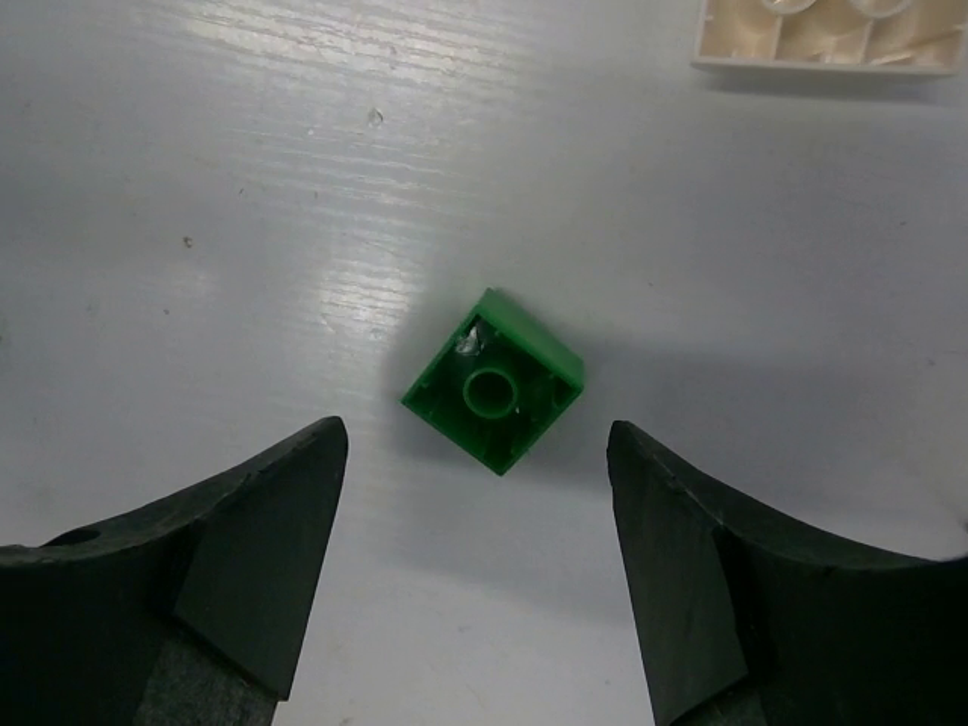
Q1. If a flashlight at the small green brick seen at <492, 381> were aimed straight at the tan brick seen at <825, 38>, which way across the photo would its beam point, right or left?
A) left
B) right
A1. B

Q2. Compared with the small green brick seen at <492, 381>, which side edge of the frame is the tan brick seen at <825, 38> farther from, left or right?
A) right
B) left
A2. B

